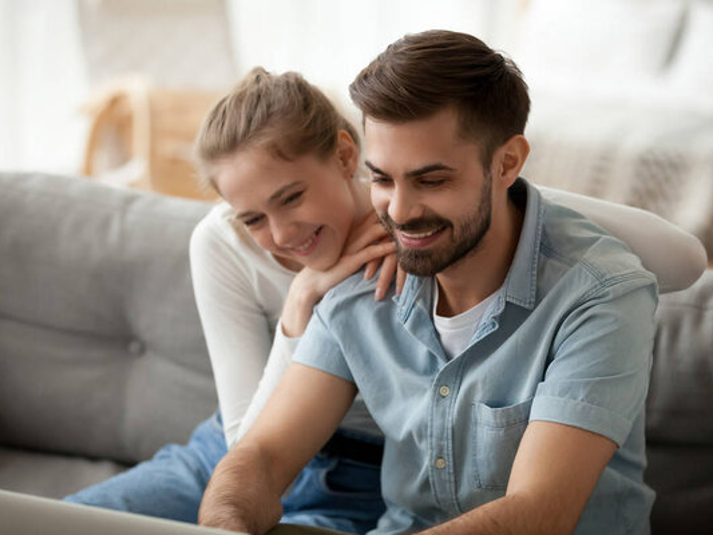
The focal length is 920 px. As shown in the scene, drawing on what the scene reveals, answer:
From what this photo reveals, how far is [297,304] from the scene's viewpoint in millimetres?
1466

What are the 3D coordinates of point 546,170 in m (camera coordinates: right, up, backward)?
(0.71, 0.36, -3.43)

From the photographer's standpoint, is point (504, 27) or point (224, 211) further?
point (504, 27)

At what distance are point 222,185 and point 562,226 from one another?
523 millimetres

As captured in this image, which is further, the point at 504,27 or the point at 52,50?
the point at 504,27

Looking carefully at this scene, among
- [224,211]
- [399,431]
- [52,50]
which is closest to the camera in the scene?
[399,431]

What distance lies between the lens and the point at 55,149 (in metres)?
3.77

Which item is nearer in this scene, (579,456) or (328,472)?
(579,456)

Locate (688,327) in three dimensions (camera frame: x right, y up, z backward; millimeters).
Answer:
(539, -97, -1493)

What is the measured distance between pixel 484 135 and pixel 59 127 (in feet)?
9.70

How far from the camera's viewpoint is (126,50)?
3676 millimetres

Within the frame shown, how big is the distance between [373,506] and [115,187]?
2.82 feet

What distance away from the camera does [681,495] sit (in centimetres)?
151

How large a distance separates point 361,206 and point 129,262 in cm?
54

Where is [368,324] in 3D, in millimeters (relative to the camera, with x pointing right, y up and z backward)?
(18, -84, -1347)

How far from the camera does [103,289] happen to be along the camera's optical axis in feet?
5.96

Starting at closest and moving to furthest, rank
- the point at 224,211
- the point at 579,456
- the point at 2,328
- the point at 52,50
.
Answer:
1. the point at 579,456
2. the point at 224,211
3. the point at 2,328
4. the point at 52,50

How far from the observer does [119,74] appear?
3.66 metres

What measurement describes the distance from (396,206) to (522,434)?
0.34 m

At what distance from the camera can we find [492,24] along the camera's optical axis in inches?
199

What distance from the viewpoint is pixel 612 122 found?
11.6 feet

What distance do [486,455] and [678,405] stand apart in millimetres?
421

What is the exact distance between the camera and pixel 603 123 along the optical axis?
3.51m
